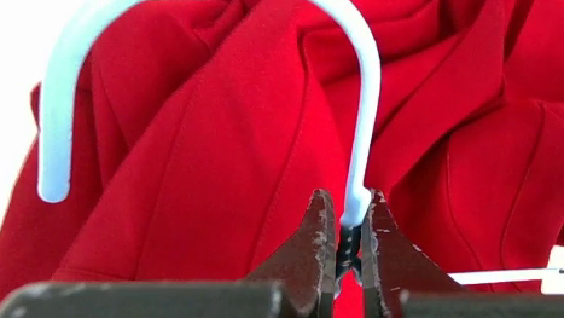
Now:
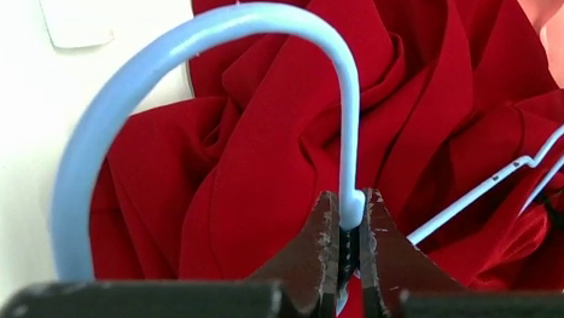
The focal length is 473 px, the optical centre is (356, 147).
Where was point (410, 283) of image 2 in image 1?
on the gripper
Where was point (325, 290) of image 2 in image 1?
on the gripper
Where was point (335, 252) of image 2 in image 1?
on the gripper
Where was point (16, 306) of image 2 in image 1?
on the gripper
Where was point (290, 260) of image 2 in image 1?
on the gripper
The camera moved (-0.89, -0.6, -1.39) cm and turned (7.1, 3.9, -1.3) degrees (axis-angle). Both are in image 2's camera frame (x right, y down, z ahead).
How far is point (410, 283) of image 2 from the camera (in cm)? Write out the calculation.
Same point in image 1: it moves with the camera, so can't triangulate
Depth ≈ 8.0 cm
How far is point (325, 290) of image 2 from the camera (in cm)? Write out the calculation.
Same point in image 1: it moves with the camera, so can't triangulate
Depth ≈ 7.6 cm
